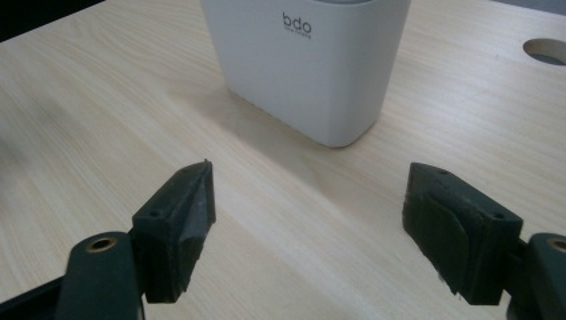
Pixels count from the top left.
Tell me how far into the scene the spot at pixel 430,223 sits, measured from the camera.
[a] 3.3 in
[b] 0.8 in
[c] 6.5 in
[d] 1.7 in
a

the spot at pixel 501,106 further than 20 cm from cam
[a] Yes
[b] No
a

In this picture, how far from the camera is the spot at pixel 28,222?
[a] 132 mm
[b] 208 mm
b

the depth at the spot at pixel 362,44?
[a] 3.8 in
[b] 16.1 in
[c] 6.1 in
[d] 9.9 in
c

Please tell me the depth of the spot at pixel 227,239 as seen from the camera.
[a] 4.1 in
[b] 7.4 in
b

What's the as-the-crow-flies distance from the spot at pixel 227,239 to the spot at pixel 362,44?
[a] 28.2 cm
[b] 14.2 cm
b

